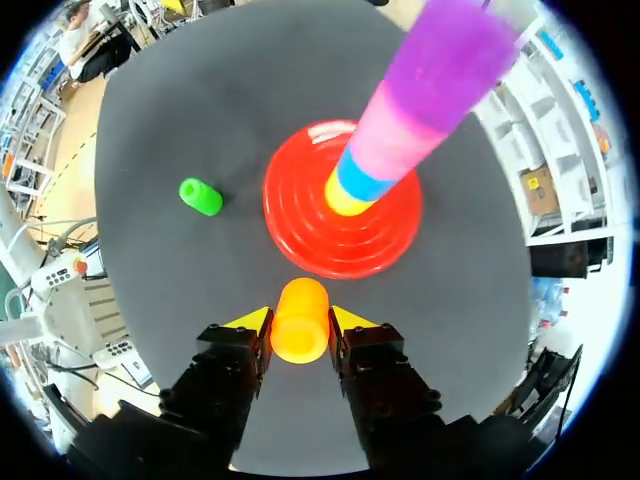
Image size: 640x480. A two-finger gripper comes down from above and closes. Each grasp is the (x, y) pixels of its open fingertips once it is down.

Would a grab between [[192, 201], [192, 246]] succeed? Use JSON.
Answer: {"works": false, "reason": "finger_hits_object"}

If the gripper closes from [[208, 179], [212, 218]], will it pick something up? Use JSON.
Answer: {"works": true}

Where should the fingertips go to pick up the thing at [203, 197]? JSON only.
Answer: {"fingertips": [[195, 221], [215, 178]]}

